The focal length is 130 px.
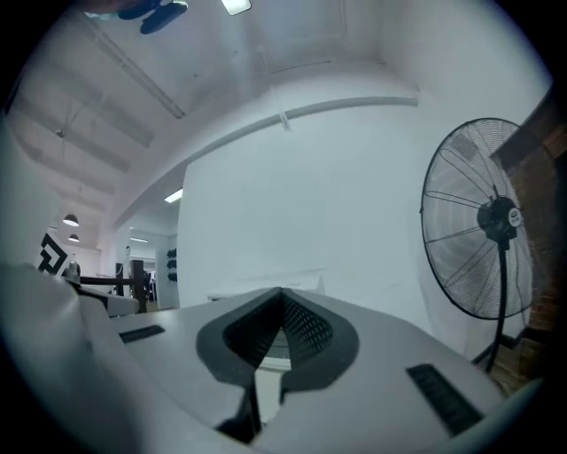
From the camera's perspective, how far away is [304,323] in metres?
0.075

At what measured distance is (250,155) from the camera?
86.4 centimetres

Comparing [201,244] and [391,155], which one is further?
[201,244]

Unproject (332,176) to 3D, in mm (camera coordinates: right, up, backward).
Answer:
(255, 263, -674)

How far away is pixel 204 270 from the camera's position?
743mm

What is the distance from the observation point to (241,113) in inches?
38.04

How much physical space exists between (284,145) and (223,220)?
0.622m

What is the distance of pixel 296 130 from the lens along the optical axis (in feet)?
2.683

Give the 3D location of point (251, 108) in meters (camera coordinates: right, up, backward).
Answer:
(-0.306, 1.042, -0.955)

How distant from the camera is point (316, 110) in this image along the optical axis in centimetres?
82.2

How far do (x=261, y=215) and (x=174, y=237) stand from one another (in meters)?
3.841

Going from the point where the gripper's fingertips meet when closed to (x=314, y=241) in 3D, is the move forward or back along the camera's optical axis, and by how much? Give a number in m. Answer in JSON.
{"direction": "forward", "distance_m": 0.515}

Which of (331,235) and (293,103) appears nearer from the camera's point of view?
(331,235)

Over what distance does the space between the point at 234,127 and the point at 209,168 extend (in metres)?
0.407

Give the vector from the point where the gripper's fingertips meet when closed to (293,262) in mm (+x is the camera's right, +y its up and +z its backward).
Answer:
(47, -124, -516)

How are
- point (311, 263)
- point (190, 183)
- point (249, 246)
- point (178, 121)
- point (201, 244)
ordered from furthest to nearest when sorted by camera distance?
point (178, 121)
point (190, 183)
point (201, 244)
point (249, 246)
point (311, 263)

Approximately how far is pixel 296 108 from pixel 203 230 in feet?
3.617

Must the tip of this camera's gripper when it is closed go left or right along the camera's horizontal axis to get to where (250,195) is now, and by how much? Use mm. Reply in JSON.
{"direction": "left", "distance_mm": 203}

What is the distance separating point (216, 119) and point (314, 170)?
3.984 ft

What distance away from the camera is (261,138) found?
88.1 centimetres

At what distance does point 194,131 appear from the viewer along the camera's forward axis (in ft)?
3.722

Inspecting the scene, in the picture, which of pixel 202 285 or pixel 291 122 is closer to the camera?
pixel 202 285

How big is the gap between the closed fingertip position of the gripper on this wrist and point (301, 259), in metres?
0.528

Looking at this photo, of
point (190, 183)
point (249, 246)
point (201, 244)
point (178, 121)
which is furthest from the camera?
point (178, 121)

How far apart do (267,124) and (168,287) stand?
4405mm

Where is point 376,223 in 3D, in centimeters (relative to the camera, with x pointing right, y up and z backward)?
(43.5, 0.9, -56.3)

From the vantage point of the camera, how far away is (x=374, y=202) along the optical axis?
1.923 feet
